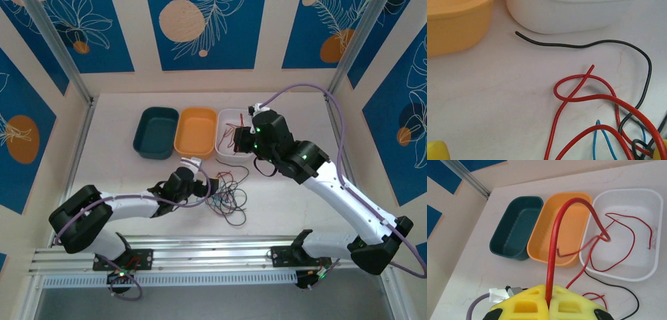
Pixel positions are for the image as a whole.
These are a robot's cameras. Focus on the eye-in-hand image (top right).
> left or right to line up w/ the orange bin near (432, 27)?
Left.
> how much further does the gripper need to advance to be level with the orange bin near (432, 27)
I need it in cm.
6.3 cm.
